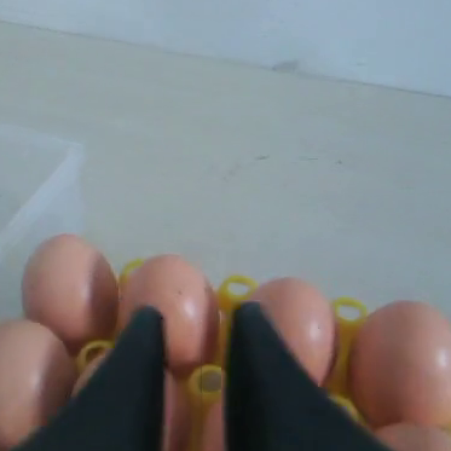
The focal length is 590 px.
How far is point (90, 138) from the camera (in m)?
0.438
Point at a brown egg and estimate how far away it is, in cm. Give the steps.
Position in the image: (408, 357)
Opposite edges: (406, 301), (408, 421)
Span in pixels = √((408 - 406)² + (421 - 301)²) = 120 px
Actual span ≈ 4.4 cm
Distance = focal length × actual span / span in pixels = 590 × 4.4 / 120 = 21.6 cm
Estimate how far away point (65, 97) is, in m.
0.482
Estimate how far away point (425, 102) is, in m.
0.456
